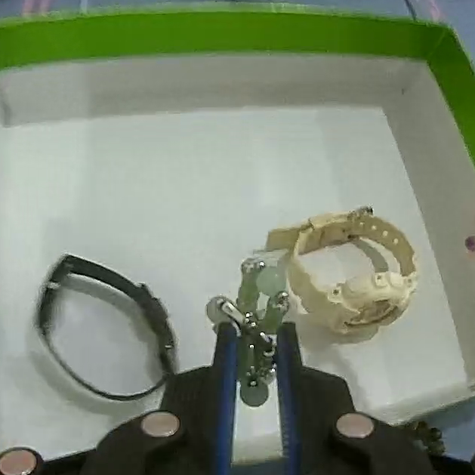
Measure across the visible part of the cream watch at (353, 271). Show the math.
Actual size ~ 6.4 cm
Opposite edges: (321, 215), (383, 324)
Apparent size = sqrt((383 - 321)**2 + (324 - 215)**2) = 125 px
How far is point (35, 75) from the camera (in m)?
0.23
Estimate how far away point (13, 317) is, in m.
0.20
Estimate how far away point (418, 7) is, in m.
0.37
